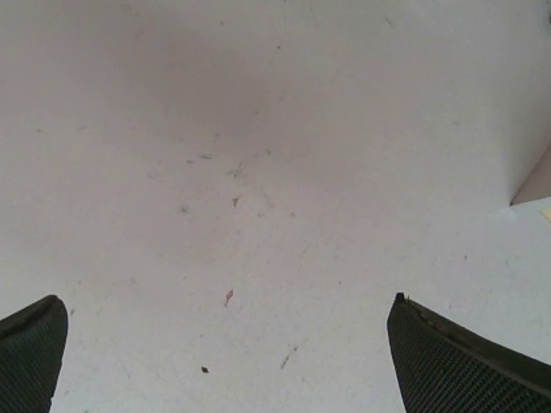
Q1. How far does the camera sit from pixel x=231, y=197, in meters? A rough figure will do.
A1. 0.34 meters

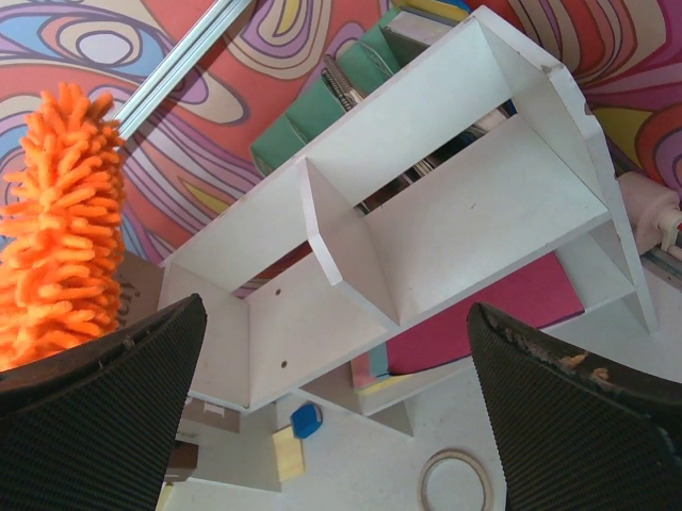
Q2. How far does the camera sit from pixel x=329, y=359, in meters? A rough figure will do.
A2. 0.40 meters

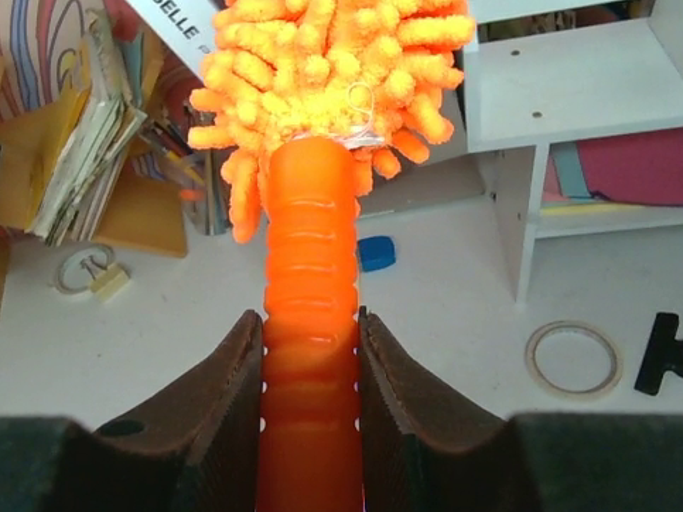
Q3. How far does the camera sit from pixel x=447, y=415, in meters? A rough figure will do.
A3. 0.08 meters

